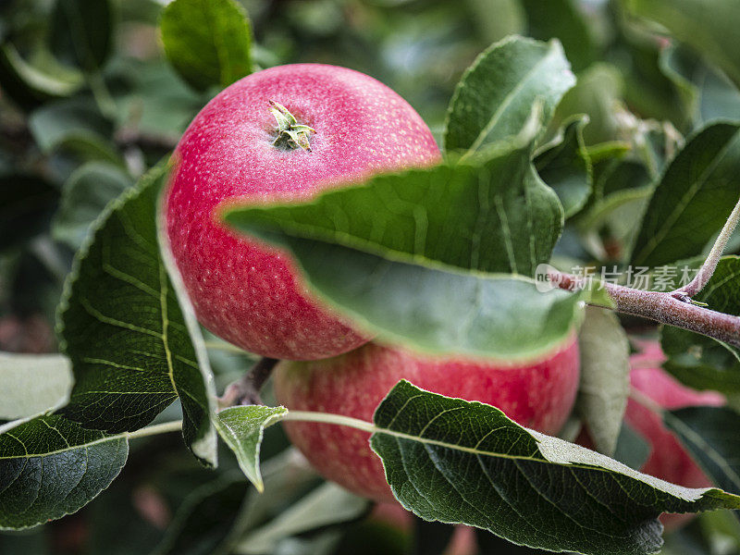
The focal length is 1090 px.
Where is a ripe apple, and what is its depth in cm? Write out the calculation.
Position in the image: (390, 365)
Edges: (285, 424), (576, 376)
Apparent span = √((576 - 285)² + (424 - 376)²) = 295 px
Real span ≈ 7.6 cm
Distance from the camera = focal length · real span / apparent span = 1090 · 7.6 / 295 = 28.1 cm
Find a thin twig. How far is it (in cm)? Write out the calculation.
Position in the image: (249, 385)
Edges: (222, 407), (277, 359)
Apparent span = √((277 - 222)² + (407 - 359)²) = 73 px
Real span ≈ 1.9 cm
Distance from the camera = focal length · real span / apparent span = 1090 · 1.9 / 73 = 28.4 cm
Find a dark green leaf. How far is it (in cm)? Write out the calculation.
Position in the image: (438, 306)
Edges: (280, 242), (569, 334)
Apparent span = √((569 - 280)² + (334 - 242)²) = 303 px
Real span ≈ 5.8 cm
Distance from the camera = focal length · real span / apparent span = 1090 · 5.8 / 303 = 20.9 cm
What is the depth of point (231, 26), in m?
0.30
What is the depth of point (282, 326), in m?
0.25
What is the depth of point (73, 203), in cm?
35.8
